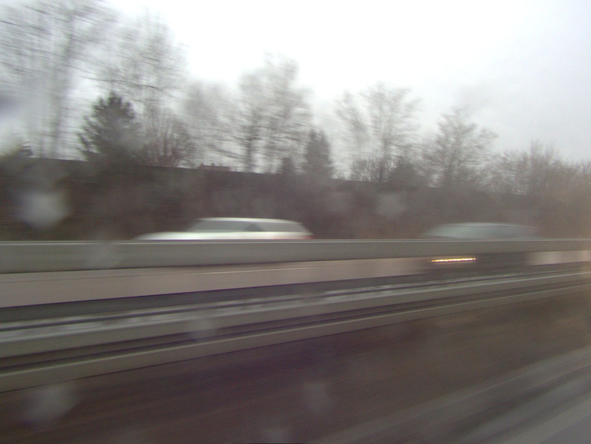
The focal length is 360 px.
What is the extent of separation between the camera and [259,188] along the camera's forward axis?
24665 mm

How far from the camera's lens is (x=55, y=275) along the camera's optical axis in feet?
8.15

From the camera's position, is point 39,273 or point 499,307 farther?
point 499,307

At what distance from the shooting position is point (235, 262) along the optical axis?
121 inches

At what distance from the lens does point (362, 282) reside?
4.66 m

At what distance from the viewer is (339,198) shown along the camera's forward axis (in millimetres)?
27457

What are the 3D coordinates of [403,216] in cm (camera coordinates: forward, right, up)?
(3105, 905, 47)

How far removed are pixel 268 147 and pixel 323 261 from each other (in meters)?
23.2

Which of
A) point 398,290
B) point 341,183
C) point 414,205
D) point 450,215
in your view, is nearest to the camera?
point 398,290

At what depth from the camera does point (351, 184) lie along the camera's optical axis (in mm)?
34515

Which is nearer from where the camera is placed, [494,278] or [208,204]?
[494,278]

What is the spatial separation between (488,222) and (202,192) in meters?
30.4

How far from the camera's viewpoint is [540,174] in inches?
1625

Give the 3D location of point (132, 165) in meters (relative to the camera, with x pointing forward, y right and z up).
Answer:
(25.53, -11.69, 3.88)

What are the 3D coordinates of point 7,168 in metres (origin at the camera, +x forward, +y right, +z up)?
(20.24, -16.65, 2.94)

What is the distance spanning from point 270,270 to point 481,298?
118 inches

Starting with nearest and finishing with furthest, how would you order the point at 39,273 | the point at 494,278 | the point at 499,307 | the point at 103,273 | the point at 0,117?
1. the point at 39,273
2. the point at 103,273
3. the point at 494,278
4. the point at 499,307
5. the point at 0,117

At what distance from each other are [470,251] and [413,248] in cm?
122

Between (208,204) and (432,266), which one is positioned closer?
(432,266)

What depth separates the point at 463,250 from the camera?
4.80 m

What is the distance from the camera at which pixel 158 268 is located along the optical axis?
261cm

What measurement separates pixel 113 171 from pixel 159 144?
18.4 feet

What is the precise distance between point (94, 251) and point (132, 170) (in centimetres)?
2561
